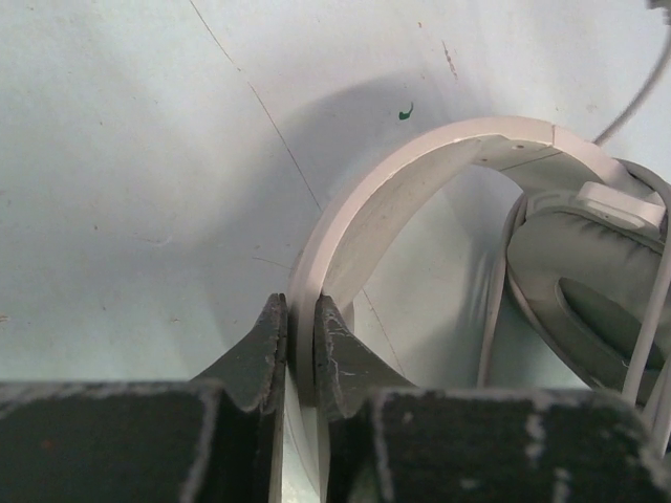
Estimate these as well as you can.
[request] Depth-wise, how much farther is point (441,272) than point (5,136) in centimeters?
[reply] 8.6 centimetres
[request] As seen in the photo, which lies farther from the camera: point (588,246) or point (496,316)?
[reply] Point (496,316)
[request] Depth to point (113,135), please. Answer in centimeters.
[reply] 15.2 centimetres
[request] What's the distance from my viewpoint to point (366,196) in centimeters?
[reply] 14.4 centimetres
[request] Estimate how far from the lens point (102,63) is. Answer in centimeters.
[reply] 15.3 centimetres
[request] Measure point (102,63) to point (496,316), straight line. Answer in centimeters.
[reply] 20.5 centimetres
